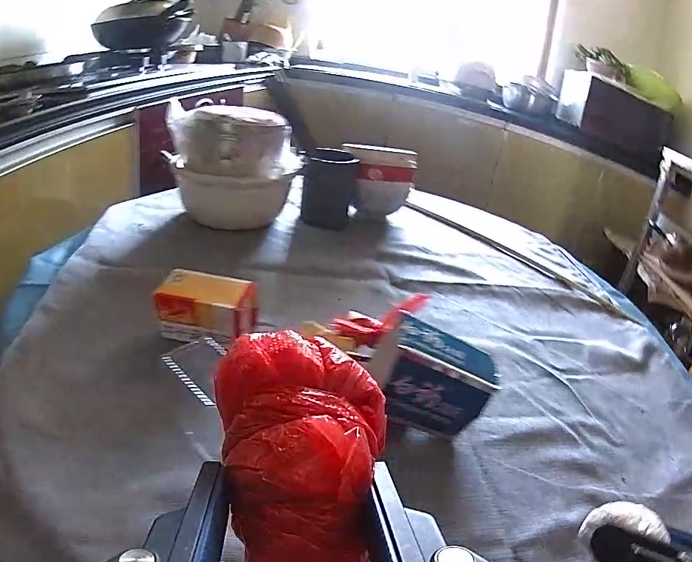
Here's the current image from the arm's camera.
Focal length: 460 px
1. What's the distance to the red-banded bowl at pixel (383, 176) from the camera position?
Somewhere near 66.2 centimetres.
2. Which is nearer to us in this shot, the crumpled red plastic bag at pixel (302, 443) or the spot at (444, 386)?
The crumpled red plastic bag at pixel (302, 443).
3. Please give distance of the round table at pixel (587, 384) from the red-banded bowl at pixel (383, 176).
It comes to 39.8 centimetres.
4. Please tell me the depth of the round table at pixel (587, 384) as seen from the camera.
43.7 centimetres.
5. Depth reading at the orange carton at pixel (205, 302)?
35.9 centimetres.
6. Where along the depth axis is the dark cup at pixel (328, 187), counting from the camera?
I'd say 63.9 centimetres.
7. Which one is closer up, the spot at (501, 84) or the spot at (615, 296)?
The spot at (615, 296) is nearer.
8. Is it the spot at (660, 393) or the spot at (39, 362) that's farther from the camera?
The spot at (660, 393).
